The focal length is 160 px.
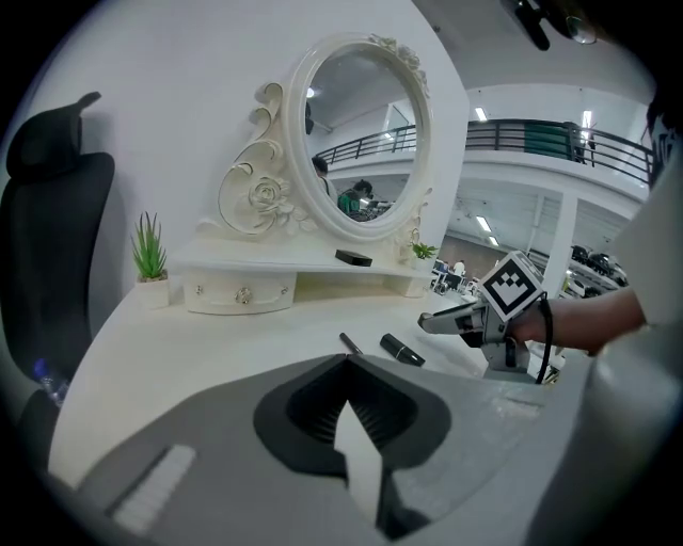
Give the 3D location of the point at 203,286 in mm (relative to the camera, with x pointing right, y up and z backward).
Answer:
(-191, -16, -179)

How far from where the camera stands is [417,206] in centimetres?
53.5

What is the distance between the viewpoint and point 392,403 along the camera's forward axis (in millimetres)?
63

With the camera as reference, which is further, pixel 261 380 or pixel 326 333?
pixel 326 333

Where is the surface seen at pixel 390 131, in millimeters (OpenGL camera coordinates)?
(1274, 3893, -3413)

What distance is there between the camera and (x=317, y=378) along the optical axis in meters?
0.074

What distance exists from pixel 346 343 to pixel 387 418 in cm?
16.8

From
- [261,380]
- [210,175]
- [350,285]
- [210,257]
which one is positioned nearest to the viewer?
[261,380]

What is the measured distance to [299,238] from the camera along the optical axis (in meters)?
0.355

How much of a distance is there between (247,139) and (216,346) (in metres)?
0.344

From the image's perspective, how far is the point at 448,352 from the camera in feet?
0.871

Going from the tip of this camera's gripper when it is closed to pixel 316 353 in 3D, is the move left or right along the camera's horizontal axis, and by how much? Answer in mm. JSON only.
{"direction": "left", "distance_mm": 43}

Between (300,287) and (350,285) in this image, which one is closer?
(300,287)

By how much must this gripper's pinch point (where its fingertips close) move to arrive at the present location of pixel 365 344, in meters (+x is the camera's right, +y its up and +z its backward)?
(0.028, -0.057, -0.131)

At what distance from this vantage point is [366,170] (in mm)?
3778

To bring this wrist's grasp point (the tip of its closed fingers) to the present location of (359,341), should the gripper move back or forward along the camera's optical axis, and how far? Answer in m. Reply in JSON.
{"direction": "forward", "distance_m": 0.136}

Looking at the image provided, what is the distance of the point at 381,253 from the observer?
530 mm

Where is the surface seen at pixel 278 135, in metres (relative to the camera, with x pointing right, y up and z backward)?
(-0.124, 0.266, -0.238)

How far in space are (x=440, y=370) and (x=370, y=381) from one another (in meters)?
0.218

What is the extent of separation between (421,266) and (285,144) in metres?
0.539

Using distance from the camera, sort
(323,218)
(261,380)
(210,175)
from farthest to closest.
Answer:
(323,218)
(210,175)
(261,380)

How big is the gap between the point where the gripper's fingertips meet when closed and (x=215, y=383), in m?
0.141

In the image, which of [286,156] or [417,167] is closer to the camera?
[286,156]

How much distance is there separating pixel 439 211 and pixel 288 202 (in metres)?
0.678

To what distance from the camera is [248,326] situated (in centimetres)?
20.4

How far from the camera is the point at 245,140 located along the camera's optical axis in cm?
21.8

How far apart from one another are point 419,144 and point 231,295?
0.742 metres
